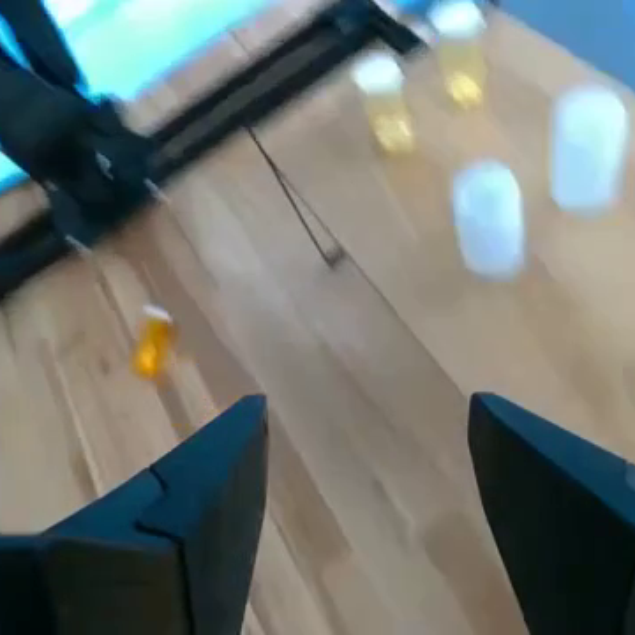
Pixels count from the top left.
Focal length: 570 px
In the camera view, does sliding the yellow bottle at (157, 334) toward the white bottle at (485, 187) mean moving it left or right?
A) right
B) left
A

Suppose a camera move to centre the yellow bottle at (157, 334) is too large. Which side of centre will the yellow bottle at (157, 334) end up on, left or right?
A) left
B) right
B

